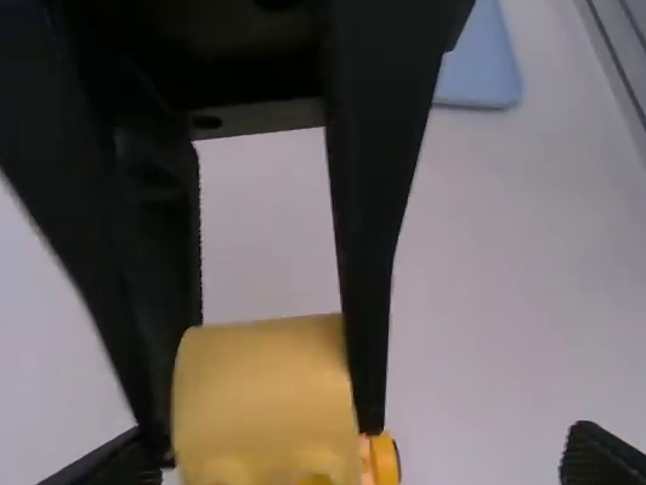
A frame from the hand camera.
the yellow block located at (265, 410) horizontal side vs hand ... left
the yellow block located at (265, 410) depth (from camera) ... 8.1 centimetres
